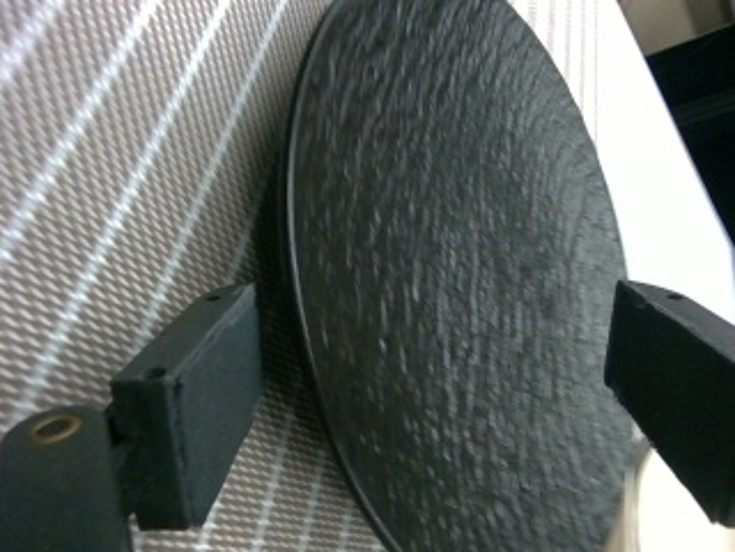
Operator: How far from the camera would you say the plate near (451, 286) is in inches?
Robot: 5.9 inches
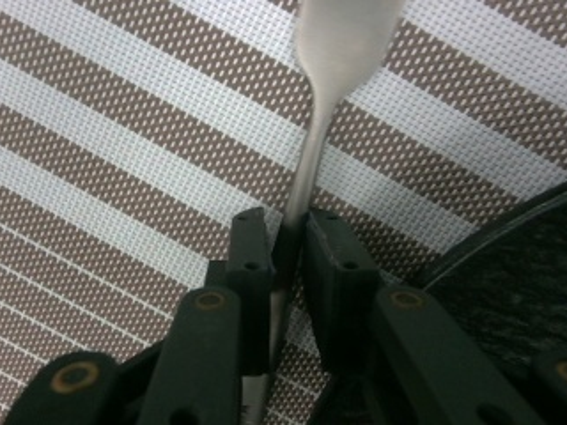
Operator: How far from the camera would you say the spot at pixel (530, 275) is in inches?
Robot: 3.7 inches
